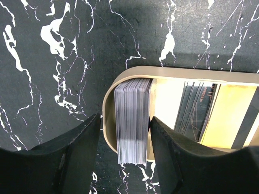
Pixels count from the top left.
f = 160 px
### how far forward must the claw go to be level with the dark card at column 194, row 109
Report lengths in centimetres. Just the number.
2.9

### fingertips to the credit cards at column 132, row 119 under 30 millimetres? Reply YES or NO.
YES

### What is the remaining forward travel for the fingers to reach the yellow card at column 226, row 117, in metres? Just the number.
0.018

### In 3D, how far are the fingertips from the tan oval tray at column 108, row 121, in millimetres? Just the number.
19

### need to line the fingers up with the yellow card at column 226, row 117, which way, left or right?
right

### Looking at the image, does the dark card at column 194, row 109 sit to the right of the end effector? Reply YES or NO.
YES

